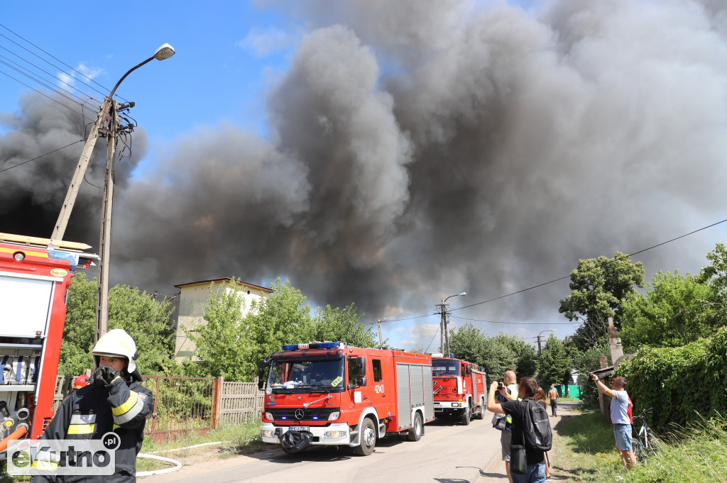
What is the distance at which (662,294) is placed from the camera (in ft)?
84.9

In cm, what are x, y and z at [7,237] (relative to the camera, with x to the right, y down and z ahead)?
(-441, -5, 561)

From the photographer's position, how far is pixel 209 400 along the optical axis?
42.9ft

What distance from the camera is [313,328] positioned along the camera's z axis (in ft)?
67.2

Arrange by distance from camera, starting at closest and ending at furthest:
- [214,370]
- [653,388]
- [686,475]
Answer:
[686,475] < [653,388] < [214,370]

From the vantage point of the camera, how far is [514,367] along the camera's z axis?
4041cm

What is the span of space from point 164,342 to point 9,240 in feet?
109

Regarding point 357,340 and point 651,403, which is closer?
point 651,403

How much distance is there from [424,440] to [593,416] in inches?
403

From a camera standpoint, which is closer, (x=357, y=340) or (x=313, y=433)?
(x=313, y=433)

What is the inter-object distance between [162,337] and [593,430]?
30.3 metres

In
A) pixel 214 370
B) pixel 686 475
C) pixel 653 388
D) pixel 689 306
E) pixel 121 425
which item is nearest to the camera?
pixel 121 425

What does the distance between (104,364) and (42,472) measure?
60 cm

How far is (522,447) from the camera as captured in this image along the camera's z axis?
14.3 ft

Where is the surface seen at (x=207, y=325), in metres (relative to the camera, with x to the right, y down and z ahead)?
(-7.11, 3.86, 20.66)

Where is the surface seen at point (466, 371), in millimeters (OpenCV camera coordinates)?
(4501, 5701, 19859)

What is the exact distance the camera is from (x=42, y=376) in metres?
5.43

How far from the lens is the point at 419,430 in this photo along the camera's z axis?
43.1ft

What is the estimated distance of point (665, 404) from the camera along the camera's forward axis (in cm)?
928

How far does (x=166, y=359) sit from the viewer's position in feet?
81.3

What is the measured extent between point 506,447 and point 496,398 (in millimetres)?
1122

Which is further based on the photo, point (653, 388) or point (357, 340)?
point (357, 340)

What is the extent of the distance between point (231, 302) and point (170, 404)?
9.59m
